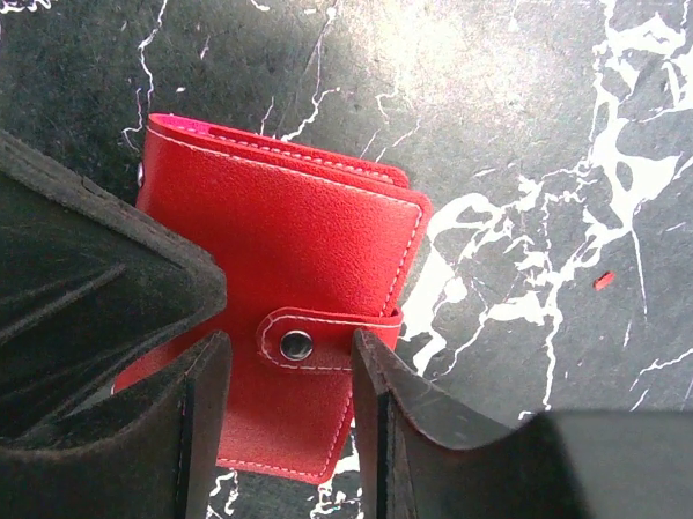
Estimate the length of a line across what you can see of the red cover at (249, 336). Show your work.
True size ≈ 10.2 cm
Edge pixels: (220, 463), (295, 145)
Size in pixels = √((295 - 220)² + (463 - 145)²) = 327 px
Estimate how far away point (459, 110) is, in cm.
13.9
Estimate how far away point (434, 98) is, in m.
0.14
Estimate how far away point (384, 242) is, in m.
0.14
